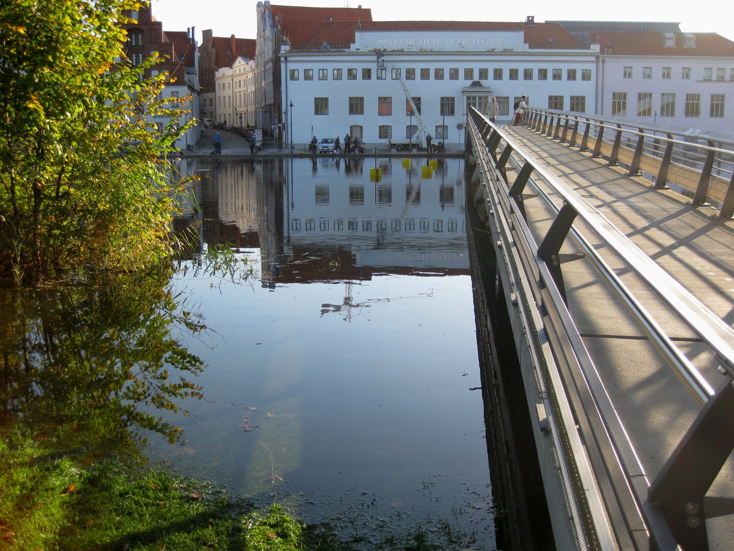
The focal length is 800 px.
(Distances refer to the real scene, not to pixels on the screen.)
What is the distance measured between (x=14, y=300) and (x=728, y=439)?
33.2 feet

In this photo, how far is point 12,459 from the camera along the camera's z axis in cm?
555

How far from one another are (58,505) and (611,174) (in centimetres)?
1420

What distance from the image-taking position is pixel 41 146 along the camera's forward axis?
10731 mm

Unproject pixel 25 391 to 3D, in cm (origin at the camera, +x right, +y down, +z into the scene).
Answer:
(-311, 105, 728)

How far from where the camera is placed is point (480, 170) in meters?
16.0

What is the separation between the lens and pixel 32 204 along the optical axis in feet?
38.3

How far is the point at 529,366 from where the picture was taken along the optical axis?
521 centimetres

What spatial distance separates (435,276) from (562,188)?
8.62 metres

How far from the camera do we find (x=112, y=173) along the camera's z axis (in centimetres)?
1172

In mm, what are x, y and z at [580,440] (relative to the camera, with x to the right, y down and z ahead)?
(922, 710, 3435)

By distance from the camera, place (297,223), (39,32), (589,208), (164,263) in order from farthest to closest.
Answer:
(297,223)
(164,263)
(39,32)
(589,208)

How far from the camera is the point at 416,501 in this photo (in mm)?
5210

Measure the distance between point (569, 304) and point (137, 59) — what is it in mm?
73697

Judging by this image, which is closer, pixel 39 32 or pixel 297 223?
pixel 39 32

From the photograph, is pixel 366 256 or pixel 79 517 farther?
pixel 366 256

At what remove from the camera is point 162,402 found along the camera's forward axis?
7141mm

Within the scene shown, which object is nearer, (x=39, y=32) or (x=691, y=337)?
(x=691, y=337)

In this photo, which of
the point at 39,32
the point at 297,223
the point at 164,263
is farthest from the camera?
the point at 297,223

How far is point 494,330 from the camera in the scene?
948 centimetres

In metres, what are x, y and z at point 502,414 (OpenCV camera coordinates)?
(1.15, 1.18, 6.78)

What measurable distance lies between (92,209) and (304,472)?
7.39 metres

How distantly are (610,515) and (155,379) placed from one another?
5680 mm
